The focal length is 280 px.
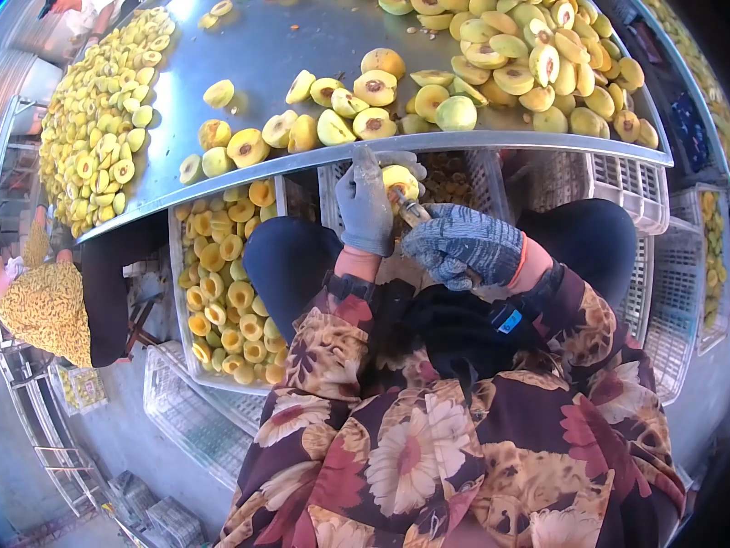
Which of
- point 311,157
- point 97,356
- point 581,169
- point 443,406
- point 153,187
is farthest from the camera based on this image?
point 97,356

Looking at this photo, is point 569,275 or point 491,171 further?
point 491,171

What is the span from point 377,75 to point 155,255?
106.1 cm

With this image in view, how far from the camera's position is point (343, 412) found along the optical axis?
28.6cm

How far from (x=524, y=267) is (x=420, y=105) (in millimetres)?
261

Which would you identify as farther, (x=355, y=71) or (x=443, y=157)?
(x=443, y=157)

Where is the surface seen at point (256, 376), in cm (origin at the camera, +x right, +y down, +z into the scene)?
(-26.1, 25.3, 61.9)

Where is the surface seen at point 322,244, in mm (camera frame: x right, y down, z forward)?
(-55, -38, 363)

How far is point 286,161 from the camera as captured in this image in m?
0.361

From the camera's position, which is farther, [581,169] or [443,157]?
[443,157]

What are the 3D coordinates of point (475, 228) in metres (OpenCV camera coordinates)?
(0.104, -0.042, 0.246)

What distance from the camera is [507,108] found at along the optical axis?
1.154ft

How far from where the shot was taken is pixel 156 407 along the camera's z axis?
29.23 inches

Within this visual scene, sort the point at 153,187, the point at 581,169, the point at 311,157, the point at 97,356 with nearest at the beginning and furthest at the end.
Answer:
1. the point at 311,157
2. the point at 581,169
3. the point at 153,187
4. the point at 97,356

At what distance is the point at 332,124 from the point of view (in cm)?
33.3

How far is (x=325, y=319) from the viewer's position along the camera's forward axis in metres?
0.306

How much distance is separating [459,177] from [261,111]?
489 mm

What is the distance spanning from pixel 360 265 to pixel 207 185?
30.1 cm

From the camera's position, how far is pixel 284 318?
1.194 ft

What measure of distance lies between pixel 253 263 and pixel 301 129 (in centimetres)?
20.1

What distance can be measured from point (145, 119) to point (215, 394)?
783mm

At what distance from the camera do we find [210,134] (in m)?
0.376

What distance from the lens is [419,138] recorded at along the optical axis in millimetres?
325
